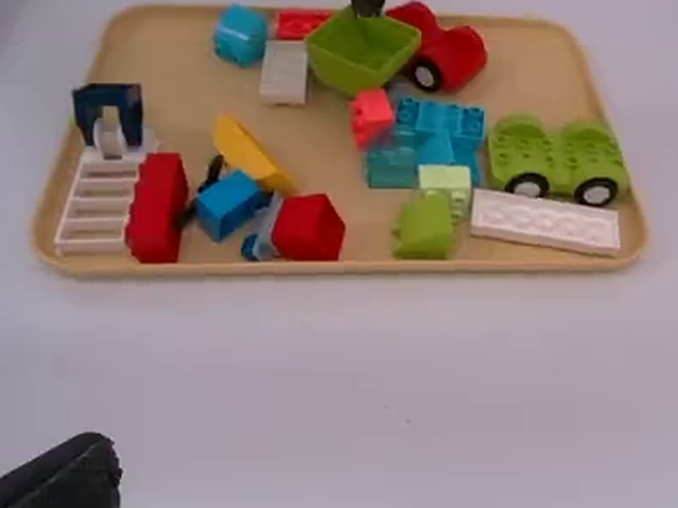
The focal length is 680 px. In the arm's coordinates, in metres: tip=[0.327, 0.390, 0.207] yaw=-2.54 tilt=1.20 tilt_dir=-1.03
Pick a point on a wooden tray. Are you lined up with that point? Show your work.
Wooden tray: pixel (491, 262)
Going straight down, the gripper lands: below the image
Error right in the image ≈ 0.057 m
Error up in the image ≈ 0.224 m
Image right, in the arm's axes = (cos(yaw), sin(yaw)) = (cos(-2.54), sin(-2.54)) = (-0.824, -0.566)
Image up, in the arm's axes = (-sin(yaw), cos(yaw)) = (0.566, -0.824)
Move = error right × image right + error up × image up = 0.057 × (-0.824, -0.566) + 0.224 × (0.566, -0.824) = (0.080, -0.217) m
Target = tip + move = (0.327, 0.390) + (0.080, -0.217) = (0.407, 0.173) m
Distance to move = √(0.080² + (-0.217)²) = 0.231 m
Lined up (within 0.02 m)? 0.231 ≥ 0.02, so no
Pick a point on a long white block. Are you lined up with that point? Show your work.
Long white block: pixel (543, 224)
Going straight down, the gripper lands: below the image
Error right in the image ≈ 0.091 m
Error up in the image ≈ 0.253 m
Image right, in the arm's axes = (cos(yaw), sin(yaw)) = (cos(-2.54), sin(-2.54)) = (-0.824, -0.566)
Image up, in the arm's axes = (-sin(yaw), cos(yaw)) = (0.566, -0.824)
Move = error right × image right + error up × image up = 0.091 × (-0.824, -0.566) + 0.253 × (0.566, -0.824) = (0.068, -0.260) m
Target = tip + move = (0.327, 0.390) + (0.068, -0.260) = (0.395, 0.130) m
Distance to move = √(0.068² + (-0.260)²) = 0.269 m
Lined up (within 0.02 m)? 0.269 ≥ 0.02, so no
